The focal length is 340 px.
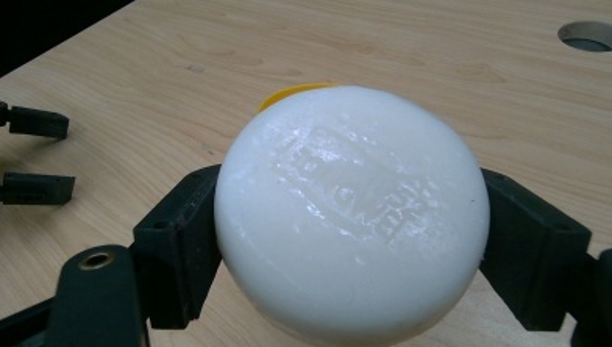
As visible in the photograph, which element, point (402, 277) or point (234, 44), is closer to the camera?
point (402, 277)

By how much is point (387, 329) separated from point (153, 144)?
0.277 meters

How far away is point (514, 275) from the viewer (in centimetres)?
7.5

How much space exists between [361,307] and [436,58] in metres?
0.293

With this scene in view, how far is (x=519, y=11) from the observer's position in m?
0.329

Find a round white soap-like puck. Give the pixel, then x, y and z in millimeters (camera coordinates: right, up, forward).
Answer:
(352, 214), at (10, -9, 72)

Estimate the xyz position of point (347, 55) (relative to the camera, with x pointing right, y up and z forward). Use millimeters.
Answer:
(41, 115, 330)

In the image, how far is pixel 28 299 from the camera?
0.721ft

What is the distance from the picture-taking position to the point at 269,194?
7.5cm

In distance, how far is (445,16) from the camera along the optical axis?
344mm

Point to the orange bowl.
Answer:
(292, 94)

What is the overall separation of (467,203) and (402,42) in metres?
0.293

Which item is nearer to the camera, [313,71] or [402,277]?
[402,277]

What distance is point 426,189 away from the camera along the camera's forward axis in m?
0.074

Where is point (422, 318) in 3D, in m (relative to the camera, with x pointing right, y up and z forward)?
(0.023, -0.029, 0.067)

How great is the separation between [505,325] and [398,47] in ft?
0.834

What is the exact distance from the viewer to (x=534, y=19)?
1.040 feet

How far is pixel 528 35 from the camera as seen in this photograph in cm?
30.4

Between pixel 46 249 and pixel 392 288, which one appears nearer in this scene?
pixel 392 288
